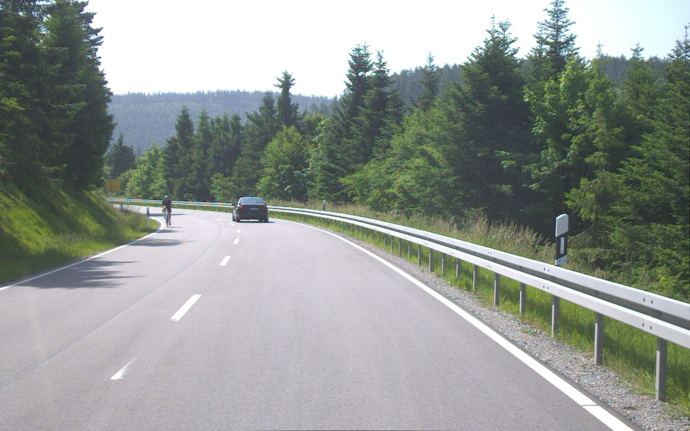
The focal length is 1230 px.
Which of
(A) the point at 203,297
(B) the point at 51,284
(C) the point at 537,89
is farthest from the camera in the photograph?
(C) the point at 537,89

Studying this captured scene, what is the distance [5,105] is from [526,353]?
82.6 feet

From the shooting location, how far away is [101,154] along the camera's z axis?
198 feet

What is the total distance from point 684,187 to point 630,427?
27.6 metres

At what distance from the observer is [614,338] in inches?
476

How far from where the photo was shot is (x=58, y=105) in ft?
168

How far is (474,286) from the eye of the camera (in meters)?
20.2

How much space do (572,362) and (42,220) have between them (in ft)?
100

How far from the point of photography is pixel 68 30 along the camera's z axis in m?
60.8

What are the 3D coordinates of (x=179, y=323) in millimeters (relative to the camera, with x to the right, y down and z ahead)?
(-1952, 1335, 14768)

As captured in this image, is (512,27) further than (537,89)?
Yes

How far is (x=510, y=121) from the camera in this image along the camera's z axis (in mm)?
52035

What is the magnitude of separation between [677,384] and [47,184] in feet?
133

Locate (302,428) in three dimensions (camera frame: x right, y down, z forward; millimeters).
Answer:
(-264, 1419, 8098)

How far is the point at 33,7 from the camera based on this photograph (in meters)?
50.4

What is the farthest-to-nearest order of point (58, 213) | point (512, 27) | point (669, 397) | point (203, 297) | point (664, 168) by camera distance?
point (512, 27) > point (58, 213) > point (664, 168) > point (203, 297) > point (669, 397)

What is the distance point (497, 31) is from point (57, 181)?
19.5 m

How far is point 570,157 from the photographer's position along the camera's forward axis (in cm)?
4778

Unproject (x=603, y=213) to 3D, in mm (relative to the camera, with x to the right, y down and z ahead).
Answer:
(9454, 81, 44571)

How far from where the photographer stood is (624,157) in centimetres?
4827

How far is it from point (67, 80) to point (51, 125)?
2944 millimetres

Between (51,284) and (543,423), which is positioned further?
(51,284)

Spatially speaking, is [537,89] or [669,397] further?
[537,89]
